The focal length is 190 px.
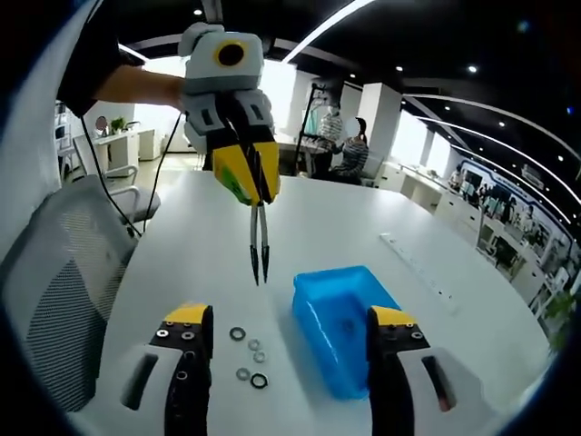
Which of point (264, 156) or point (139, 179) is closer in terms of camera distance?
point (264, 156)

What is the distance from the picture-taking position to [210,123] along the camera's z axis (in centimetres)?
13.0

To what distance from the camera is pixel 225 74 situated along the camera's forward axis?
0.126 m

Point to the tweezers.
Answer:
[254,240]

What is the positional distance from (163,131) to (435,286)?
469.5 centimetres

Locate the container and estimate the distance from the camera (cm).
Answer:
[340, 323], 23.2 cm

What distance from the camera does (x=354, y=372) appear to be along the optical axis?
0.166m

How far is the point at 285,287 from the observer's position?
280 millimetres

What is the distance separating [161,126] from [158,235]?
4.292 meters

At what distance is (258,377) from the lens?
0.151 metres

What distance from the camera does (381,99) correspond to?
318.8 centimetres

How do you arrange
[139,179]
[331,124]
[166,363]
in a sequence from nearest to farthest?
[166,363] < [331,124] < [139,179]

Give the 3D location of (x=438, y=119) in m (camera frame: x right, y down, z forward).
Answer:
(4.082, -2.878, 3.608)

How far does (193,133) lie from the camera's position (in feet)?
0.411

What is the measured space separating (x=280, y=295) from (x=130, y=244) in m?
0.284

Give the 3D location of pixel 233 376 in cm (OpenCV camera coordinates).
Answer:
(-6.0, 16.0, 14.5)

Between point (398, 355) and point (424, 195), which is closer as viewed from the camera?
point (398, 355)

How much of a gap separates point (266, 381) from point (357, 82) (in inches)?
200.01

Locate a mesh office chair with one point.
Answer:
(54,273)

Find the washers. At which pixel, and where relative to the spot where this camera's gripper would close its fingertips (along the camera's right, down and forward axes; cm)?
(258, 357), offset (-4.1, 8.8, 4.8)

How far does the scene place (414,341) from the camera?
0.083 metres
